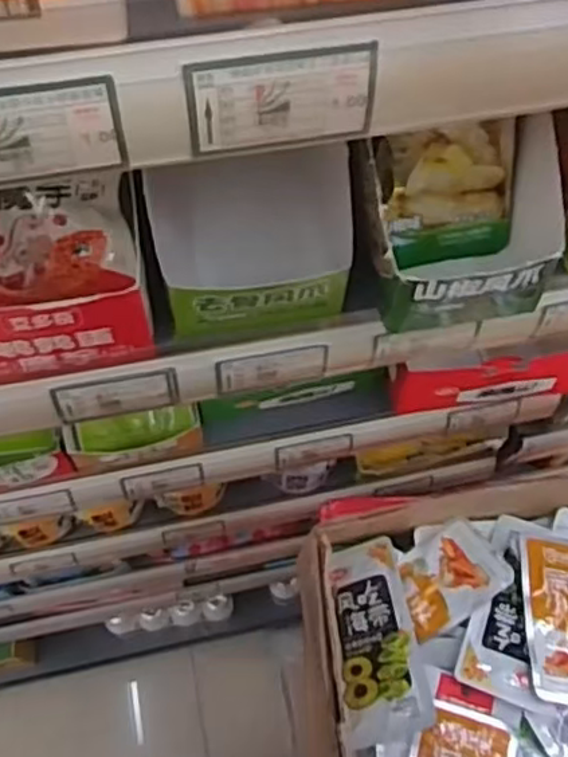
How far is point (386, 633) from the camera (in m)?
0.595
